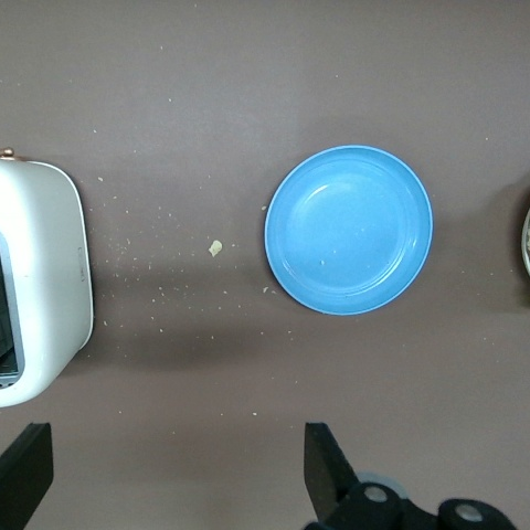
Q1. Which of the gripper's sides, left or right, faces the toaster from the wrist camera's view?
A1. left

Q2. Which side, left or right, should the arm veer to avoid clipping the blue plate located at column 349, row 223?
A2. left

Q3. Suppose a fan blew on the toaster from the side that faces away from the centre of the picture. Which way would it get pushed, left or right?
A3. right

